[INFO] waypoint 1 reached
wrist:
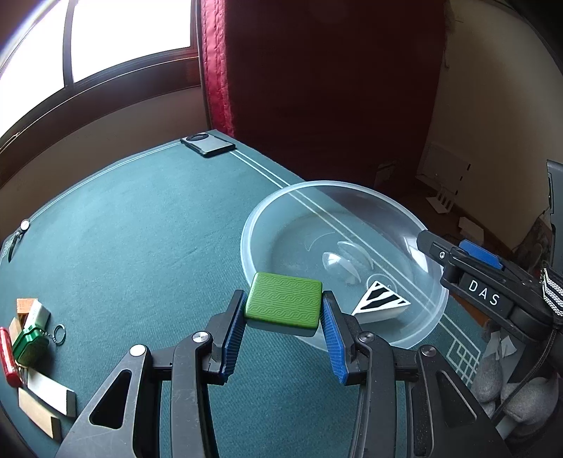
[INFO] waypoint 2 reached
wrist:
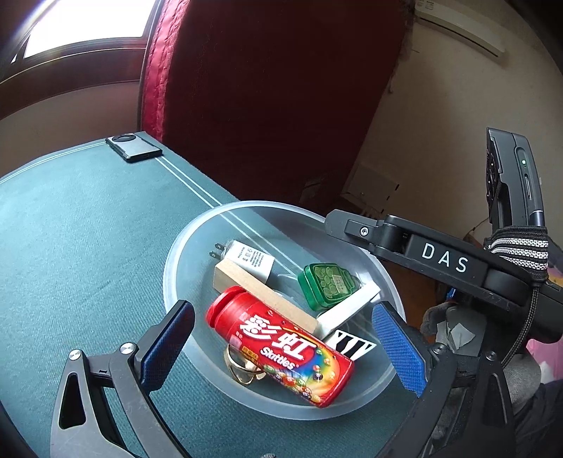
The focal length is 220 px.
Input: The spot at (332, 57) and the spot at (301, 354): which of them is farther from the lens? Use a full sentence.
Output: Checking the spot at (332, 57) against the spot at (301, 354), the farther from the camera turns out to be the spot at (332, 57).
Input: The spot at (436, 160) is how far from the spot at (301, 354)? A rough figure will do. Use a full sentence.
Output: Taking depth into account, the spot at (301, 354) and the spot at (436, 160) are 192 cm apart.
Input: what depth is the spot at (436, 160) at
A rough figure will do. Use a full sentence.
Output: From the viewpoint of this photo, the spot at (436, 160) is 136 cm away.
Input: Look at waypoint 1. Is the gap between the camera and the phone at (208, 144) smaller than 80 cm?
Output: yes
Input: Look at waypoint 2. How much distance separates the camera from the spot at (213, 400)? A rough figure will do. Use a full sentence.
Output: The picture puts the spot at (213, 400) at a depth of 11 cm.
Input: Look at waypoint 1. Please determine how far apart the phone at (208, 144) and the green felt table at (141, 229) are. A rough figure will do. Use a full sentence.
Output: As the crow flies, the phone at (208, 144) to the green felt table at (141, 229) is 26 cm.
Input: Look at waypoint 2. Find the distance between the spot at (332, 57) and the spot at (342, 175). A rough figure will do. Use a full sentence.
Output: The spot at (332, 57) and the spot at (342, 175) sit about 109 cm from each other.
